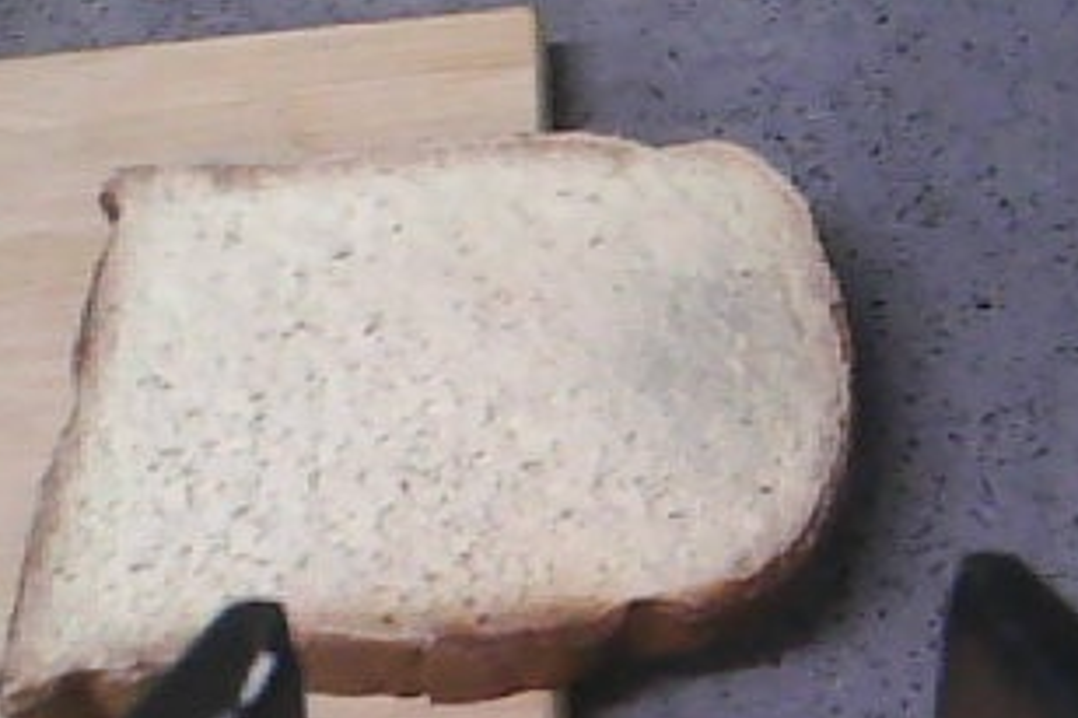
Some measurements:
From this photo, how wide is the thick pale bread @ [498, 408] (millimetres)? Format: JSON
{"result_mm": 136}
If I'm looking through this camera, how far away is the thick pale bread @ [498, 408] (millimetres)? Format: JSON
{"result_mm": 296}
